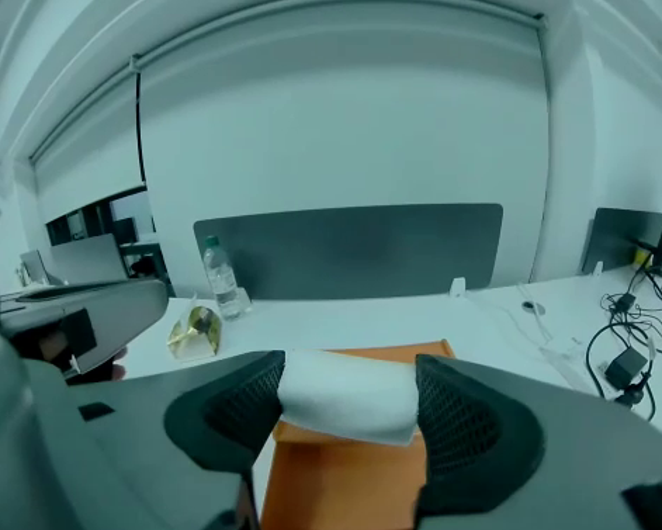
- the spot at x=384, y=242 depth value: 50.7 cm
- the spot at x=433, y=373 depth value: 7.3 cm
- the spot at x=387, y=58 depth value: 53.3 cm
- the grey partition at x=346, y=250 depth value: 52.6 cm
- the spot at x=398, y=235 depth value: 49.6 cm
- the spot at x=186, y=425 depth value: 4.0 cm
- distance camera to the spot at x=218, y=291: 51.8 cm
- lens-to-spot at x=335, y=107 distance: 62.5 cm
